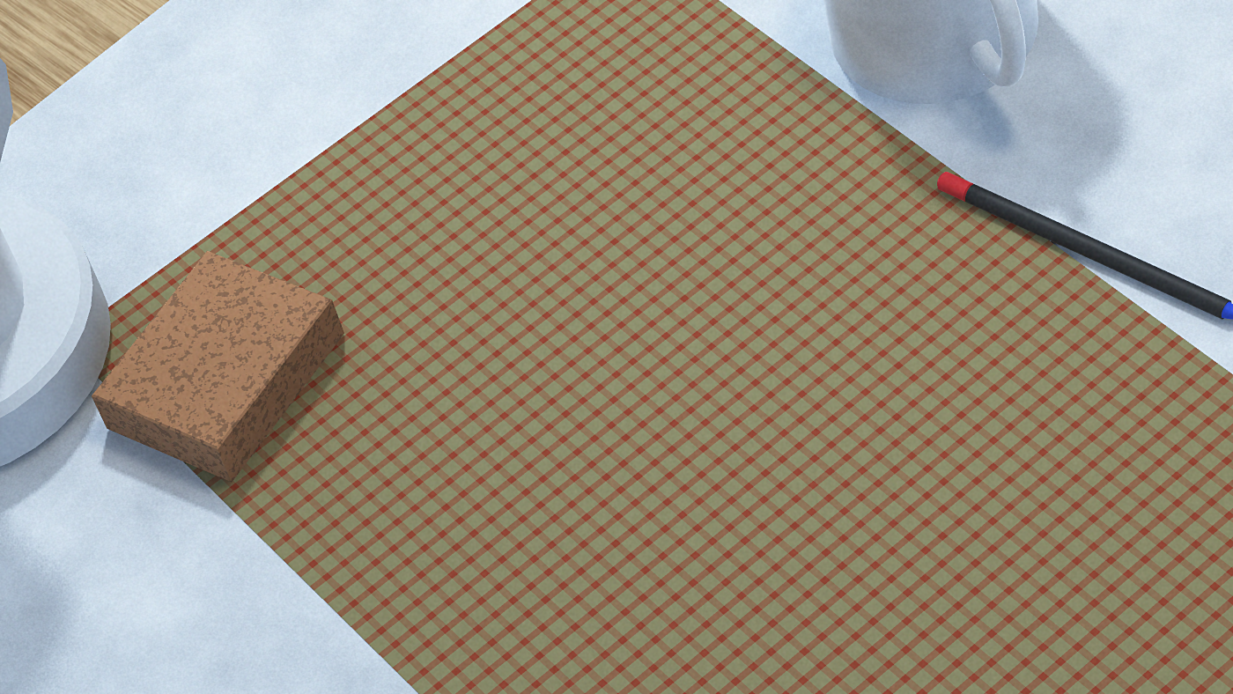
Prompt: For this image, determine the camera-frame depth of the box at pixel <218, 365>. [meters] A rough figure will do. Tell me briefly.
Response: That's 1.3 m.

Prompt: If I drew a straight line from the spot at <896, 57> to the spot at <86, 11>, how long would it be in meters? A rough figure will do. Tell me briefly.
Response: I'd say 1.2 m.

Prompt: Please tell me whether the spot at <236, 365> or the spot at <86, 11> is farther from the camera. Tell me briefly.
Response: The spot at <86, 11> is the more distant one.

